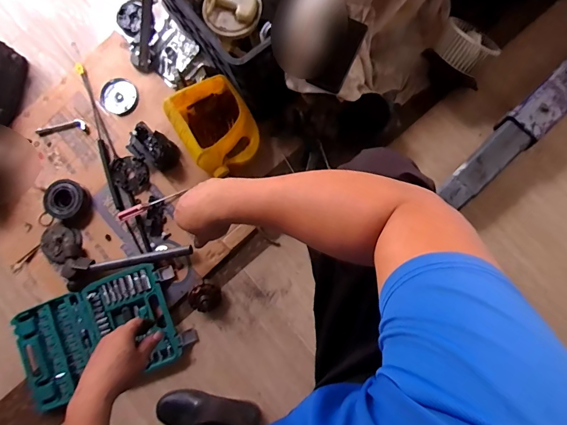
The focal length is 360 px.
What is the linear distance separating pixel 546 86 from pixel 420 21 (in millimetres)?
349

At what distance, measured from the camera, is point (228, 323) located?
0.908 meters

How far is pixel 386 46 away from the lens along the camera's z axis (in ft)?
3.146

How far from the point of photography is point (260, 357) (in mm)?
885

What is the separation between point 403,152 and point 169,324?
2.394ft

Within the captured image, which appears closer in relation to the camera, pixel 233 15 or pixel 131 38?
pixel 233 15

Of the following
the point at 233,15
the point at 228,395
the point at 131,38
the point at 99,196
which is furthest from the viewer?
the point at 131,38

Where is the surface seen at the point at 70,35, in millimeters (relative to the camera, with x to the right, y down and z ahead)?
(-610, -505, 1093)

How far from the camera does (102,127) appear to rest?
1.008 m

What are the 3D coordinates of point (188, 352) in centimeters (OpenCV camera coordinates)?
(-23.5, 34.9, 90.0)

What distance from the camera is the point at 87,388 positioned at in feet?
1.490

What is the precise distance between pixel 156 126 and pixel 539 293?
3.484 ft

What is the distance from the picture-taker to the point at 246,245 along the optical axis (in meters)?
0.929

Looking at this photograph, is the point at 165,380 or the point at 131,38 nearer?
the point at 165,380

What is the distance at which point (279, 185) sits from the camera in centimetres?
41.0

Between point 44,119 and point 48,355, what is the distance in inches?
24.05

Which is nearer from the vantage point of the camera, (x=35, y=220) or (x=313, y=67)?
(x=313, y=67)

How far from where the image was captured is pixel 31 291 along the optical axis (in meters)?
0.927

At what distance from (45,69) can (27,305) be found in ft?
2.151

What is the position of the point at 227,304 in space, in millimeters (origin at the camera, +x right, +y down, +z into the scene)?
(-140, 234, 912)

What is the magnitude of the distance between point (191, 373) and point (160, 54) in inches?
33.46

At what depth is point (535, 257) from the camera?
85.3cm

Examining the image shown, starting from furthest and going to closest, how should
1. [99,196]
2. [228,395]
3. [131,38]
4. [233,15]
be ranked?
[131,38] > [99,196] > [228,395] > [233,15]
